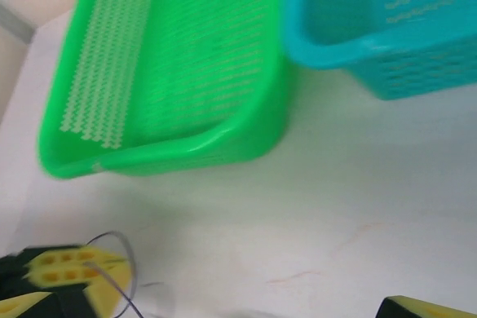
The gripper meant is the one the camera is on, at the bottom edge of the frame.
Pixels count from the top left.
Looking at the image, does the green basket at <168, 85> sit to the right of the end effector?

No.

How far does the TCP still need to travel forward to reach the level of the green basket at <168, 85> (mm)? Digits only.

337

